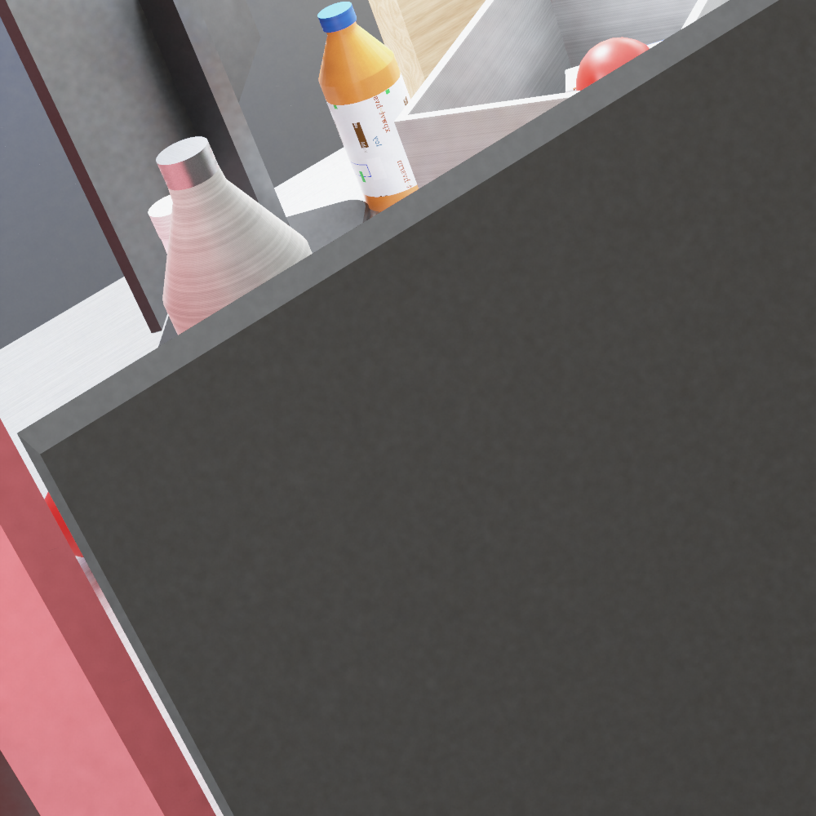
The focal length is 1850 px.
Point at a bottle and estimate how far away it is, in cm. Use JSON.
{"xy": [365, 106], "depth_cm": 154.1}
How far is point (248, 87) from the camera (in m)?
3.91
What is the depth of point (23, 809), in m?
2.16
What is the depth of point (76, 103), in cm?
121.6
